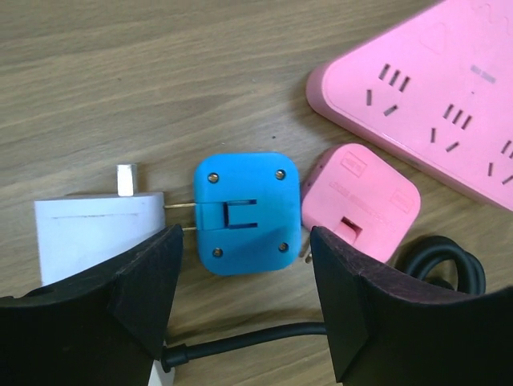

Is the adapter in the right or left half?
Right

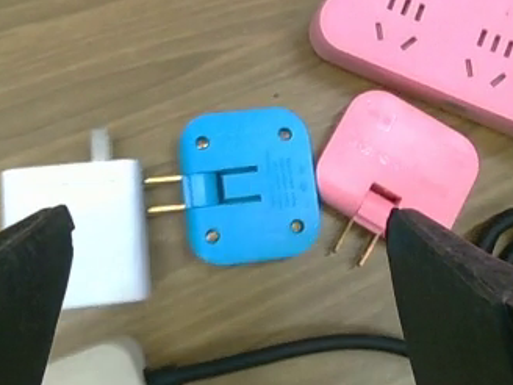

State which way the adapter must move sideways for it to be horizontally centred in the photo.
Left

